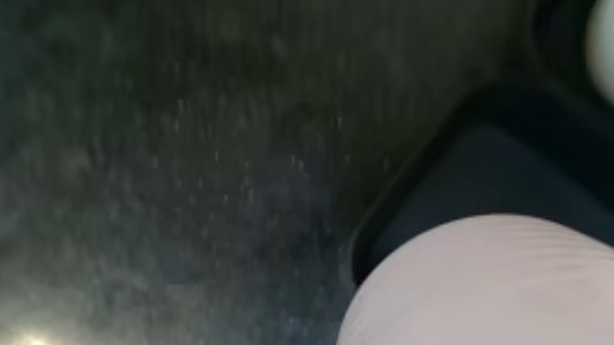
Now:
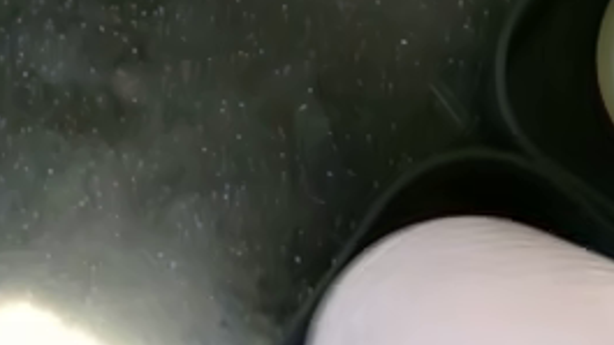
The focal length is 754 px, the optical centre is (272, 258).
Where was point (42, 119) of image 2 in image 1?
[206, 69]
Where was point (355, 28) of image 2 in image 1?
[420, 18]
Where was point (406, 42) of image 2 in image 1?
[454, 28]
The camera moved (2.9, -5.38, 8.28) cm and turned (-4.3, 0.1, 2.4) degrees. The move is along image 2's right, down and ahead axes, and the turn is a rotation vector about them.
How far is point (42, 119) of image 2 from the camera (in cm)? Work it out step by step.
In image 1: (206, 69)
Lens distortion: small
Corrected for the turn = (206, 69) rotated by (4.3, -0.1, -2.4) degrees = (194, 11)
Parallax in x = 194 - 42 = 152 px
Pixels from centre = 194 - 272 = -78 px
Depth = (focal length * move right - pixels from centre * move ahead) / parallax = (754 * 2.9 - (-78) * 8.28) / 152 = (2186.6 - (-645.84)) / 152 = 2832.44 / 152 = 18.6 cm
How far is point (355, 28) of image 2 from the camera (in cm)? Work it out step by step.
In image 1: (420, 18)
Lens distortion: small
Corrected for the turn = (420, 18) rotated by (4.3, -0.1, -2.4) degrees = (411, -52)
Parallax in y = -52 - 28 = -80 px
Pixels from centre = -52 - 258 = -310 px
Depth = (focal length * move down - pixels from centre * move ahead) / parallax = (754 * (-5.38) - (-310) * 8.28) / (-80) = (-4056.52 - (-2566.8)) / (-80) = -1489.72 / (-80) = 18.6 cm
